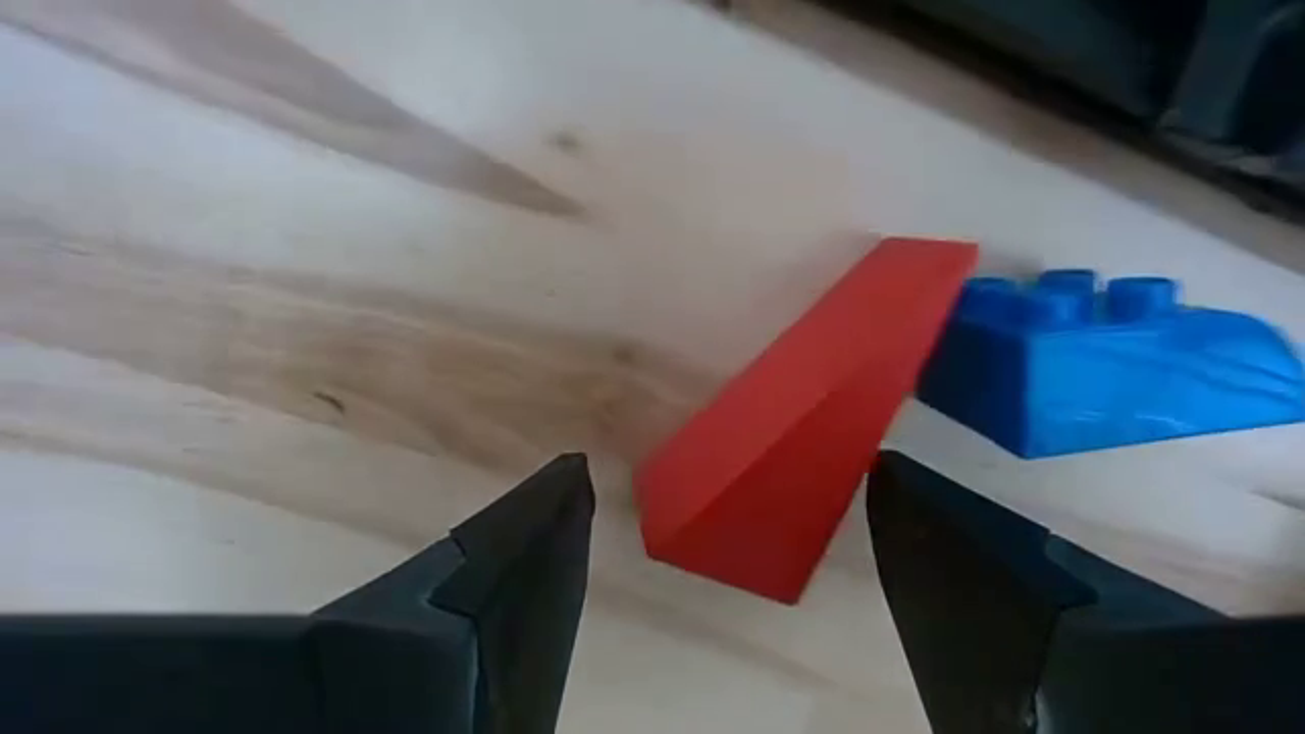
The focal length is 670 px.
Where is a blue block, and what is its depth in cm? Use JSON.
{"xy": [1075, 368], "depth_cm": 9.1}
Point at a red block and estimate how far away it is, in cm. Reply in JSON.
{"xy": [745, 486], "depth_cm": 9.4}
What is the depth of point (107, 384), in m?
0.114
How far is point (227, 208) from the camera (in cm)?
10.9
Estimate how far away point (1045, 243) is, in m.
0.124
